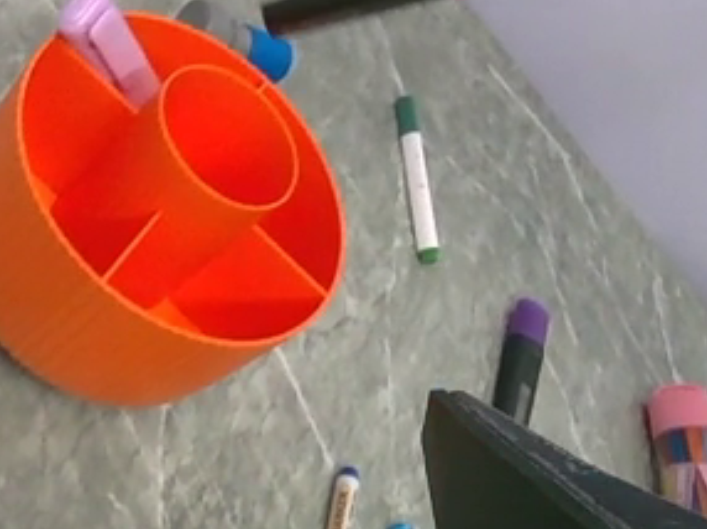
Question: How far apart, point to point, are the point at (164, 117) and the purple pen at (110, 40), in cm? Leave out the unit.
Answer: 4.5

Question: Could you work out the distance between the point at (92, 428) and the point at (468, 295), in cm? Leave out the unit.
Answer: 30.3

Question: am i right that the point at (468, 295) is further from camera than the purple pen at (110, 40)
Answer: yes

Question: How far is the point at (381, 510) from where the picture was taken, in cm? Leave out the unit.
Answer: 50.9

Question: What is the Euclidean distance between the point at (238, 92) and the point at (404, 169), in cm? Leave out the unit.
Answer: 28.2

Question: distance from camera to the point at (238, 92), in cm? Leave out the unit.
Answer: 37.5

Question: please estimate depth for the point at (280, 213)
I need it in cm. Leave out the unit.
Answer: 41.3

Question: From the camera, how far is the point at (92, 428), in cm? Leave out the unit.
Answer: 40.4

